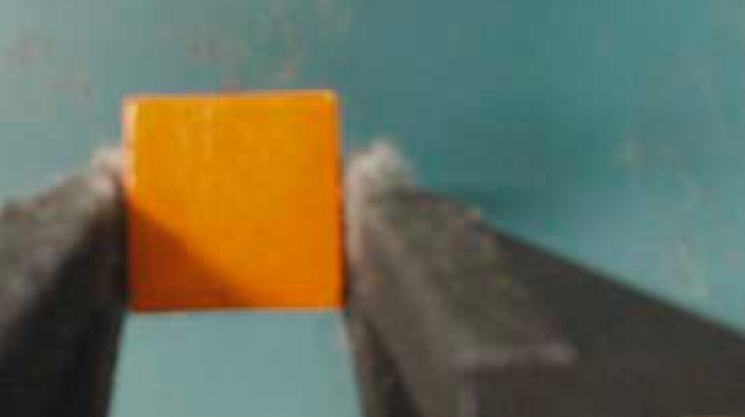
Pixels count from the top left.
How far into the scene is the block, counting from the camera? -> 0.145 metres
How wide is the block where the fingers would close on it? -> 0.024 metres
